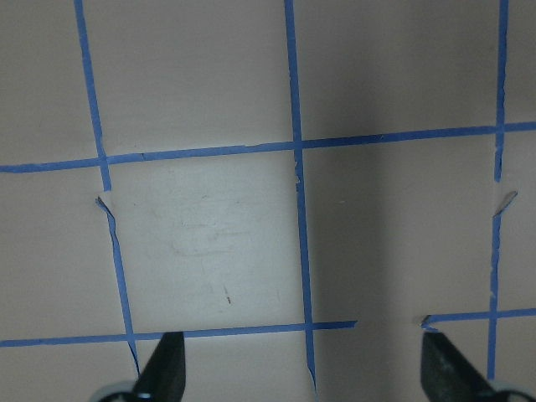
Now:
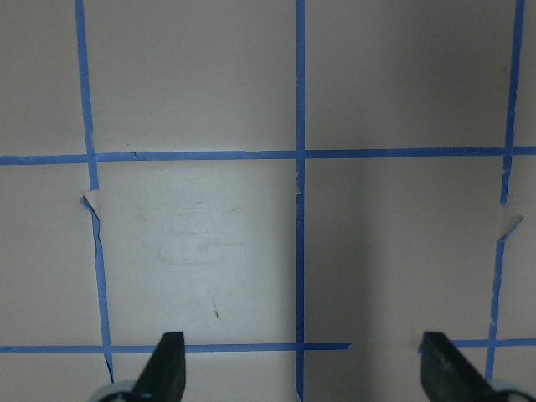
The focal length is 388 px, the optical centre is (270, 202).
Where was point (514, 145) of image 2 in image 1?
[505, 122]
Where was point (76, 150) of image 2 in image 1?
[88, 154]
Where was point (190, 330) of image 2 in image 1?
[205, 316]
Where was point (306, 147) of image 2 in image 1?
[303, 138]
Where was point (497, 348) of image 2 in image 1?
[498, 320]
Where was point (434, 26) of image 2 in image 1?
[420, 12]
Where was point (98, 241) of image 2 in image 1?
[114, 238]
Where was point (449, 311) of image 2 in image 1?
[450, 286]
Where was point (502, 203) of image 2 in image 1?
[497, 179]
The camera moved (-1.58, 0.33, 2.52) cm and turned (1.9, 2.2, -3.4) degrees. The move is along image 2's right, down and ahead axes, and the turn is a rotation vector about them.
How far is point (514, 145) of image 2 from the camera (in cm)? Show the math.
Match in image 1: (505, 122)
Lens distortion: small
With the camera's turn undone = (505, 122) rotated by (-1.9, -2.2, 3.4) degrees = (488, 150)
Shift in x = 488 - 514 = -26 px
Pixels from centre = 488 - 270 = 218 px
Depth = (focal length * move right - pixels from centre * move ahead) / shift = (388 * (-1.58) - 218 * 2.52) / (-26) = (-613.04 - 549.36) / (-26) = -1162.4 / (-26) = 44.7 cm
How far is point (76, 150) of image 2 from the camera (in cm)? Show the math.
Match in image 1: (88, 154)
Lens distortion: small
With the camera's turn undone = (88, 154) rotated by (-1.9, -2.2, 3.4) degrees = (73, 155)
Shift in y = 155 - 150 = 5 px, too small to triangulate
Depth ≈ 44.9 cm
